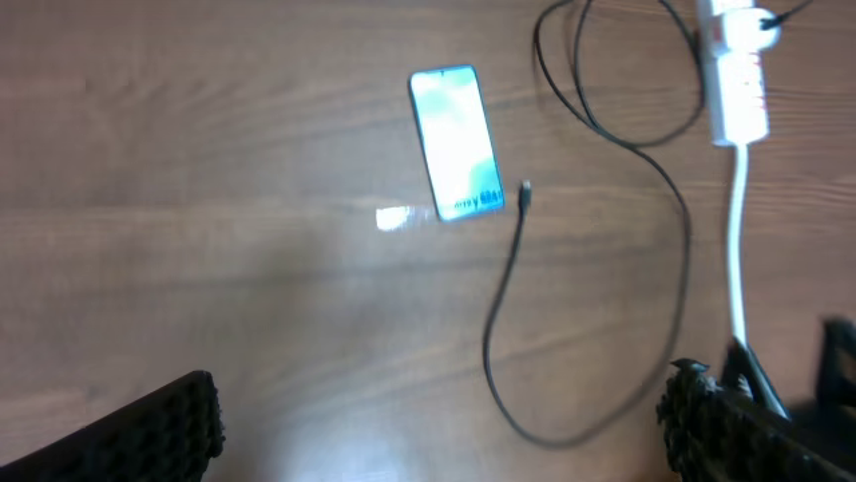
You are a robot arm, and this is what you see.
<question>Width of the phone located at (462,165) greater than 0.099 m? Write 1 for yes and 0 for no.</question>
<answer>0</answer>
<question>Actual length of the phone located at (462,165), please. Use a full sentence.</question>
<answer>The true length of the phone located at (462,165), not its pixel size, is 0.161 m.</answer>
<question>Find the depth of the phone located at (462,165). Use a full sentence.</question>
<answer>From the lens, the phone located at (462,165) is about 0.468 m away.</answer>
